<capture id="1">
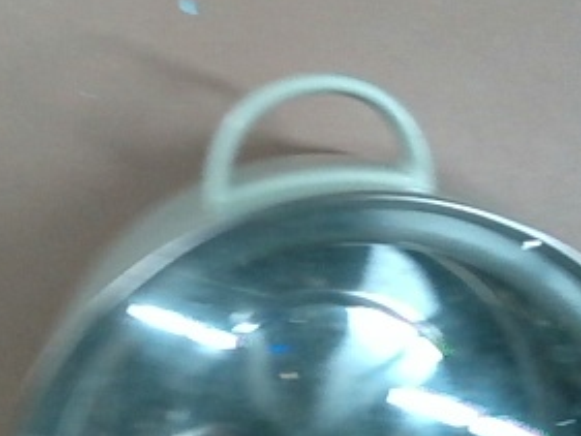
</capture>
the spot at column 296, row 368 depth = 37 centimeters
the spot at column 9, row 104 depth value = 36 centimeters
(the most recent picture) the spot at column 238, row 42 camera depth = 37 centimeters
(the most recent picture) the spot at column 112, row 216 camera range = 37 centimeters
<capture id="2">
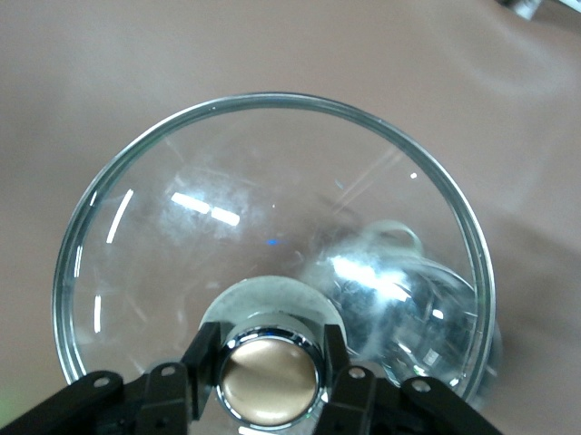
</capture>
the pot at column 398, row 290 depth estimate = 22 centimeters
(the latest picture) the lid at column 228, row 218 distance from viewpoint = 22 centimeters
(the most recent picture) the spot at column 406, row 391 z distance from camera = 11 centimeters
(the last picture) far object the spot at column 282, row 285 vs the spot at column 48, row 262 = The spot at column 48, row 262
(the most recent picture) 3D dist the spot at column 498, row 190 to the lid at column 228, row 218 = 45 centimeters
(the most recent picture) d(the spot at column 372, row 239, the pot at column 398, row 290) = 4 centimeters
